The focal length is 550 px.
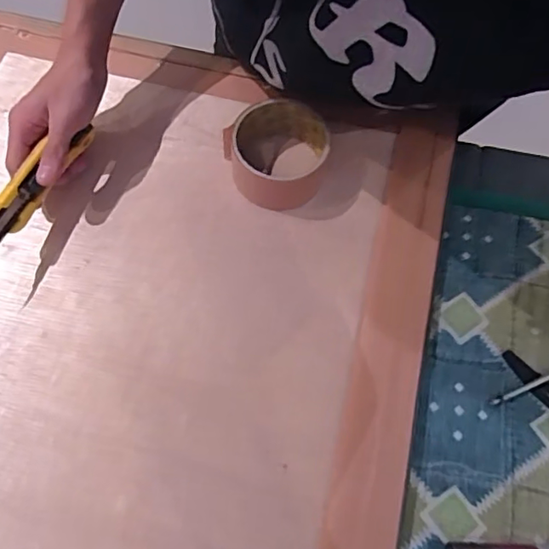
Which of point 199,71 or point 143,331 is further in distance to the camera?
point 199,71

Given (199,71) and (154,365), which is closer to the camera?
(154,365)

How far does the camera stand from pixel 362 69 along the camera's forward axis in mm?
292

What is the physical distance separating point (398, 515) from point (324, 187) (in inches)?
10.43

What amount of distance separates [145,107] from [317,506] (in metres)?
0.383

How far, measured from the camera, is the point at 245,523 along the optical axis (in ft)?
1.283

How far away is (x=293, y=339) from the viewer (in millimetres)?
447

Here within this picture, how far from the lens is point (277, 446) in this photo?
1.358 ft

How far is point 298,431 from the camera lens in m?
0.418

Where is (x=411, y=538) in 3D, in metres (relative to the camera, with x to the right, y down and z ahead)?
(0.093, 0.181, 0.404)

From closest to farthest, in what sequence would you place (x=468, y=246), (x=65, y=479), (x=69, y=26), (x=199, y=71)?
(x=65, y=479) < (x=69, y=26) < (x=468, y=246) < (x=199, y=71)

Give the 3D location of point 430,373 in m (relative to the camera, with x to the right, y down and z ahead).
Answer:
(0.120, 0.075, 0.448)

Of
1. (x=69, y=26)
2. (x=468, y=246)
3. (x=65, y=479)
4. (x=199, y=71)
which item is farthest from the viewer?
(x=199, y=71)

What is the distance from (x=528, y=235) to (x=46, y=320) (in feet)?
1.360

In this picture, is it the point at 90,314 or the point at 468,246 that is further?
the point at 468,246

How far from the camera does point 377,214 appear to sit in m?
0.485

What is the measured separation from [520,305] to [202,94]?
1.128ft

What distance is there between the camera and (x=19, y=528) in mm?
382

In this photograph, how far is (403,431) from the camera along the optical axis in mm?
418

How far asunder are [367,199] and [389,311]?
0.105 metres

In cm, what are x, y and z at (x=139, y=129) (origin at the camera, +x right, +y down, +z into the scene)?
(-13.1, -14.1, 51.7)

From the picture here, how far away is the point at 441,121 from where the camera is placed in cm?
52.1

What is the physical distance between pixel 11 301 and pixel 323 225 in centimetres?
27.1
